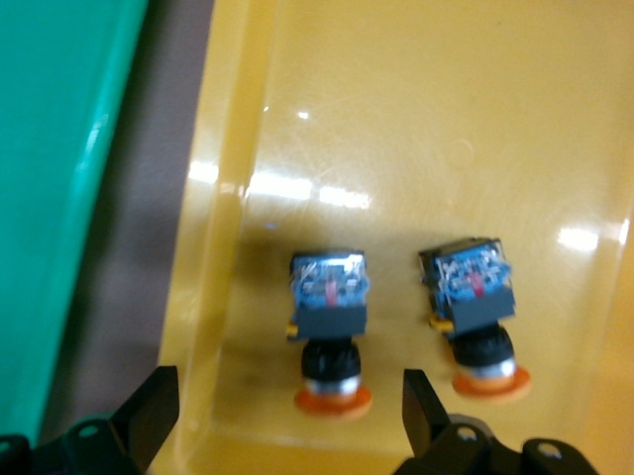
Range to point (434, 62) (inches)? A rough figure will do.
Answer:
Around 8 inches.
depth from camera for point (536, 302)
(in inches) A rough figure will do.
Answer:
Roughly 9 inches from the viewpoint.
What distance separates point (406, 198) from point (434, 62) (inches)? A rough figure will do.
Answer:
My estimate is 3 inches.
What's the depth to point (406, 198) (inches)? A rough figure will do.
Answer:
About 8 inches from the camera.
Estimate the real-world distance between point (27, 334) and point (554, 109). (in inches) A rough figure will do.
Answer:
Looks like 12 inches.
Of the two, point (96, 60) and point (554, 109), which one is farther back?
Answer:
It's point (554, 109).
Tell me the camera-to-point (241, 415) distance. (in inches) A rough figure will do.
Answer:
About 8 inches from the camera.
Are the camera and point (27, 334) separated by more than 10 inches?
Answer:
no
